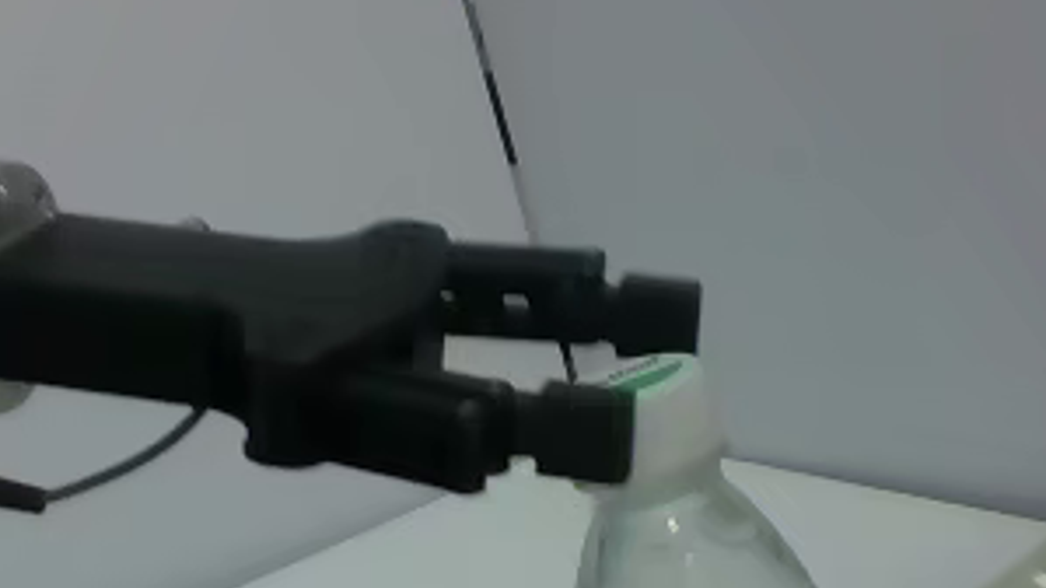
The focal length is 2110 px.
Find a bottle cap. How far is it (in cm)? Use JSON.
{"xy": [673, 414], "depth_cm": 43.1}
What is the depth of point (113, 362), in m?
0.44
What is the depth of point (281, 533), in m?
1.02
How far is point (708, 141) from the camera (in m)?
0.89
